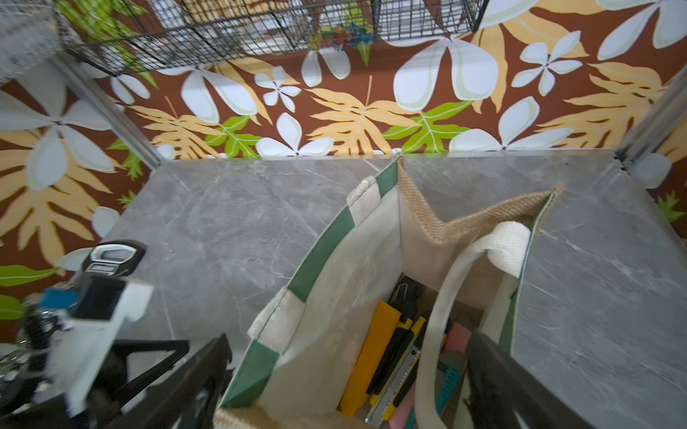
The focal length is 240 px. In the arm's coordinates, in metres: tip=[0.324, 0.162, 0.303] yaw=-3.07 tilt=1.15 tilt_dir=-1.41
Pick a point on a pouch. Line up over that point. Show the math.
Pouch: pixel (345, 267)
Where the gripper would land: (381, 401)
Offset right in the picture ≈ -0.021 m
Offset up in the picture ≈ 0.100 m
Picture right, in the arm's axes = (cos(yaw), sin(yaw)) = (cos(-3.07), sin(-3.07)) = (-0.997, -0.072)
Picture up, in the arm's axes = (-sin(yaw), cos(yaw)) = (0.072, -0.997)
Move = offset right · picture right + offset up · picture up = -0.021 · (-0.997, -0.072) + 0.100 · (0.072, -0.997) = (0.028, -0.098) m
Goal = tip + move = (0.324, 0.162) + (0.028, -0.098) = (0.352, 0.064) m
Distance to move = √(0.028² + (-0.098)²) = 0.102 m
Already lined up (within 0.02 m)? 0.102 ≥ 0.02, so no
